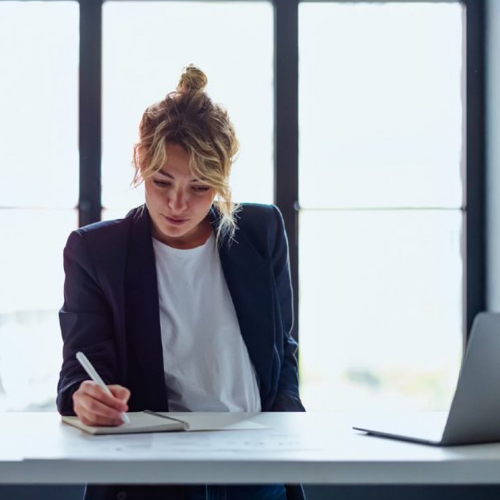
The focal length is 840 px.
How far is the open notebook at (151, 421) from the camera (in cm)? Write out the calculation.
Endpoints: (67, 425), (256, 419)
Actual span ≈ 31.5 cm
Span in pixels = √((256 − 67)² + (425 − 419)²) = 189 px
Depth = focal length × actual span ÷ span in pixels = 840 × 31.5 ÷ 189 = 140.0 cm
